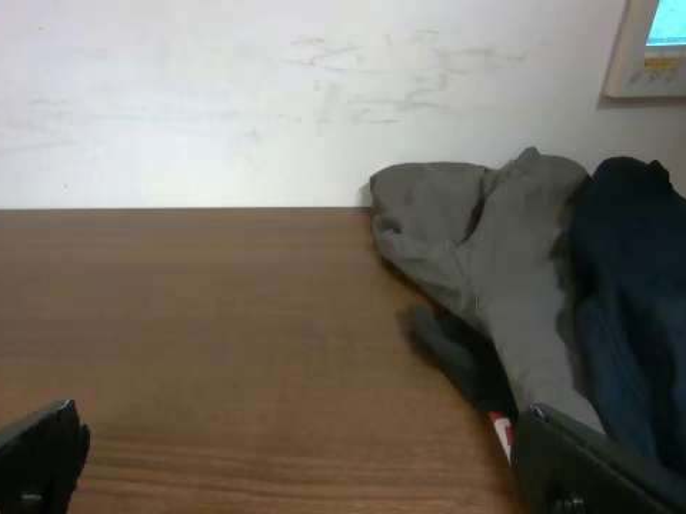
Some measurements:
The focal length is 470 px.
Lining my fingers up with the fabric located at 668,273 takes a sideways move of 264 mm right.
The approach-axis offset between the TCP and the fabric located at 668,273 is 224 mm.
